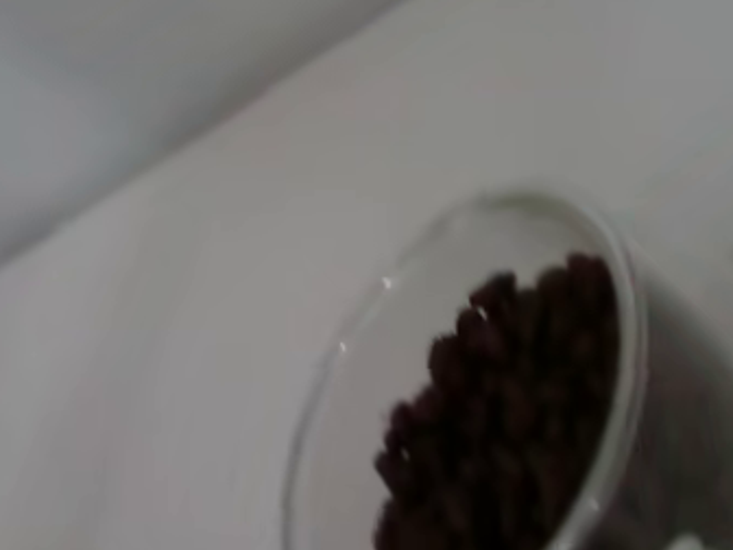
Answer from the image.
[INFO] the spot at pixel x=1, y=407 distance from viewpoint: 0.60m.
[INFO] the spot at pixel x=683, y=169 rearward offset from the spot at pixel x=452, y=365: 0.06m.
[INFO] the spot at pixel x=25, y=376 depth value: 0.60m.
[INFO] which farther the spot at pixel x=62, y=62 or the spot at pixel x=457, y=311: The spot at pixel x=62, y=62.
